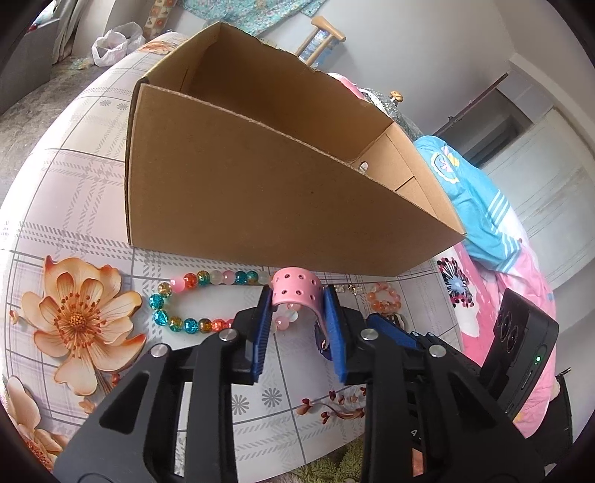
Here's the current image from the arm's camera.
Along the camera's viewing axis, the spot at column 286, row 198 is 0.110 m out.
The image puts the spot at column 356, row 255 at a depth of 0.192 m.
Between the spot at column 306, row 316 and the spot at column 380, row 345, the one lying at greater depth is the spot at column 306, row 316.
Relative to the camera, the spot at column 198, row 148 sits at a depth of 0.075 m.
In this photo, of the spot at column 321, row 418 and the spot at column 423, row 234, the one closer to the camera is the spot at column 321, row 418.
From the spot at column 321, row 418 to the spot at column 286, row 198 it is 0.163 m.
